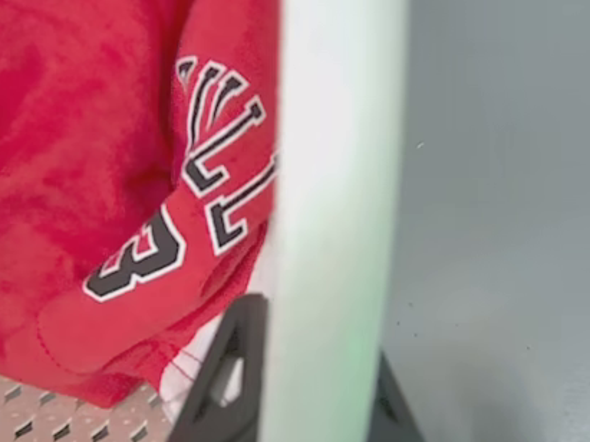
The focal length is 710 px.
From where the camera stands, is the surface at (432,340) or the surface at (19,203) closer? Reply in plain English. The surface at (19,203) is closer to the camera.
50 centimetres — is the surface at (587,438) closer than that to the camera? Yes or no? yes
how far the surface at (23,286) from the surface at (19,203)
Reply in plain English. Around 2.8 centimetres, point to point.
How far back from the lens is the surface at (12,190)? Reply in plain English. Approximately 22.0 centimetres.
